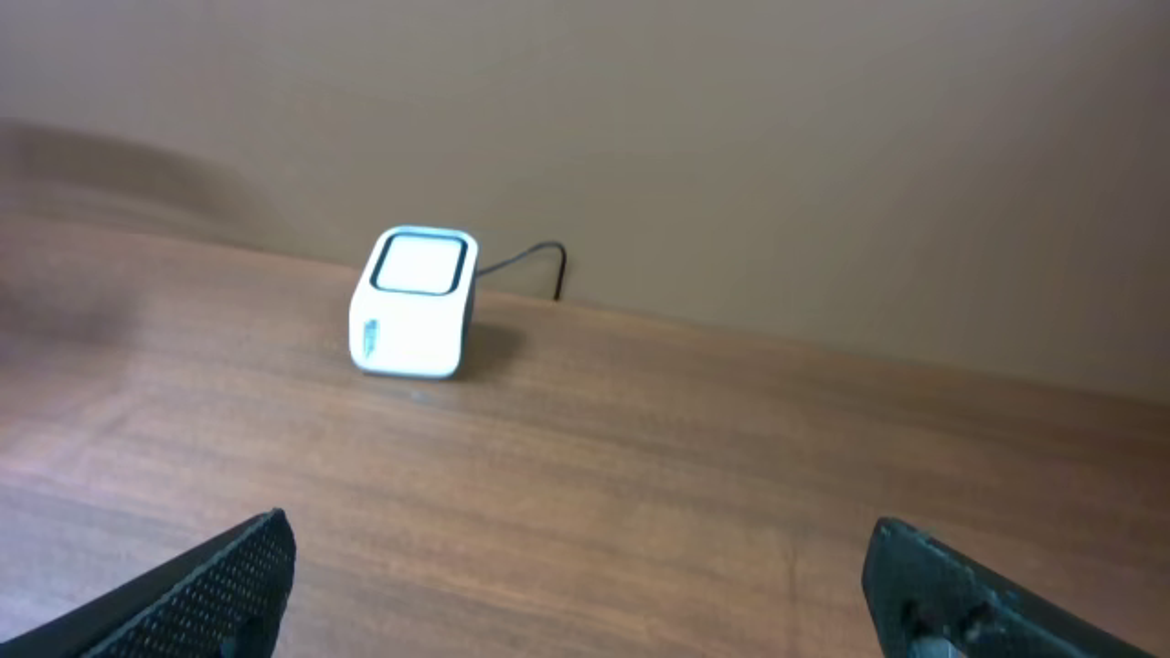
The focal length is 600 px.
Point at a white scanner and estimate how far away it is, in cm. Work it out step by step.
Position in the image: (412, 302)
Opposite edges: (353, 295), (471, 308)
Span in pixels = √((471 - 353)² + (308 - 295)²) = 119 px
Real span ≈ 9.4 cm
Distance = focal length × real span / span in pixels = 600 × 9.4 / 119 = 47.4 cm
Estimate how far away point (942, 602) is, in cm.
7.5
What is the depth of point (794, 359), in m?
0.575
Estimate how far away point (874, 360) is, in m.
0.589
